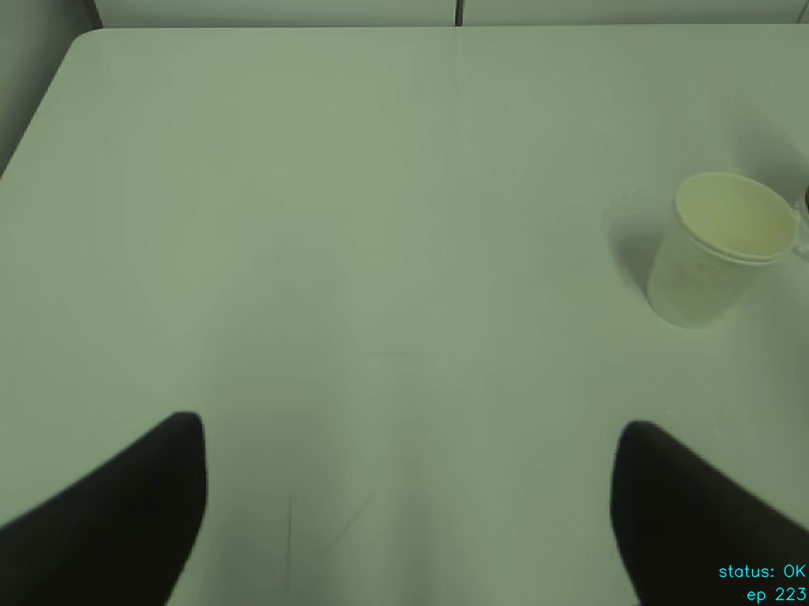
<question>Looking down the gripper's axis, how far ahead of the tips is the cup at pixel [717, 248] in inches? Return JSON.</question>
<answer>{"result_in": 9.8}</answer>
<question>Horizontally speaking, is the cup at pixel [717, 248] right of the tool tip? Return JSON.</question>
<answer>{"result": true}</answer>
